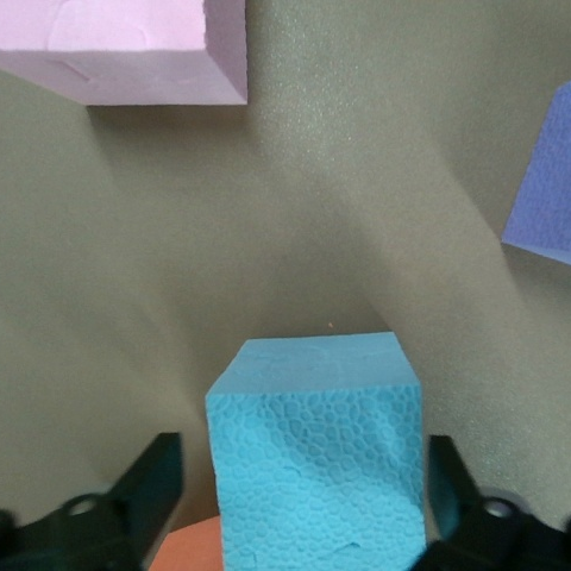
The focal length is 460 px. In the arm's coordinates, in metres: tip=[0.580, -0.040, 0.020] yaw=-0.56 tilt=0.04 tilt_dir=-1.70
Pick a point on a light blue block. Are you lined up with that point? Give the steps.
Light blue block: at (314, 416)
Going straight down, the gripper lands at: (304, 464)
Offset right in the image: about 0.006 m
Offset up in the image: about 0.032 m
Image right, in the arm's axes = (cos(yaw), sin(yaw)) = (cos(-0.56), sin(-0.56)) = (0.847, -0.531)
Image up, in the arm's axes = (-sin(yaw), cos(yaw)) = (0.531, 0.847)
Move = offset right * image right + offset up * image up = 0.006 * (0.847, -0.531) + 0.032 * (0.531, 0.847) = (0.022, 0.024) m
New position = tip + move = (0.580, -0.040) + (0.022, 0.024) = (0.602, -0.016) m
Distance to move = sqrt(0.022^2 + 0.024^2) = 0.033 m
Lined up (within 0.02 m)? 0.033 >= 0.02, so no
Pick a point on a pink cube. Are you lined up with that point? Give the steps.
Pink cube: at (100, 52)
Going straight down, the gripper lands at: (304, 464)
Offset right in the image: about -0.047 m
Offset up in the image: about 0.129 m
Image right, in the arm's axes = (cos(yaw), sin(yaw)) = (cos(-0.56), sin(-0.56)) = (0.847, -0.531)
Image up, in the arm's axes = (-sin(yaw), cos(yaw)) = (0.531, 0.847)
Move = offset right * image right + offset up * image up = -0.047 * (0.847, -0.531) + 0.129 * (0.531, 0.847) = (0.029, 0.134) m
New position = tip + move = (0.580, -0.040) + (0.029, 0.134) = (0.609, 0.094) m
Distance to move = sqrt(0.029^2 + 0.134^2) = 0.137 m
Lined up (within 0.02 m)? 0.137 >= 0.02, so no
